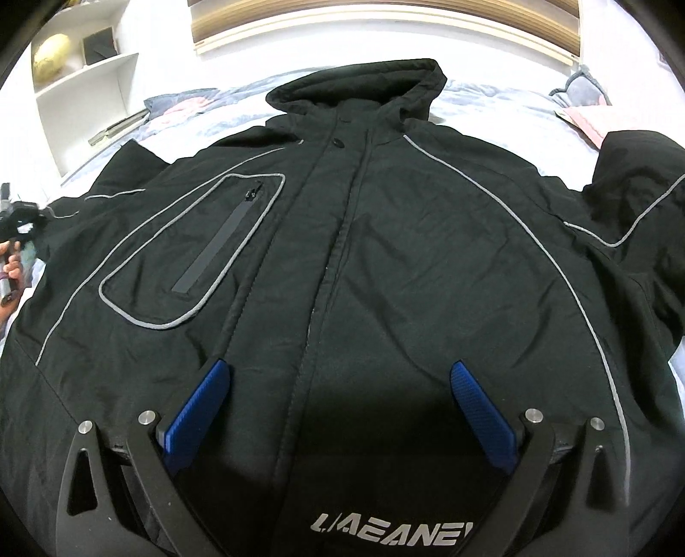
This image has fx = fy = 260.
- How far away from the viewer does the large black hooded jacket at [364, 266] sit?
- 14.6 cm.
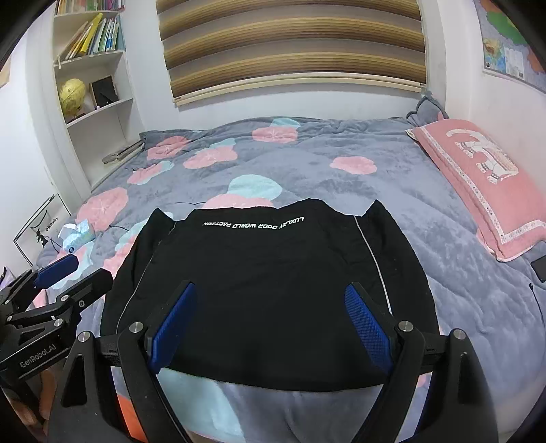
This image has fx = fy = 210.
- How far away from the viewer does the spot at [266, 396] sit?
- 20.1 cm.
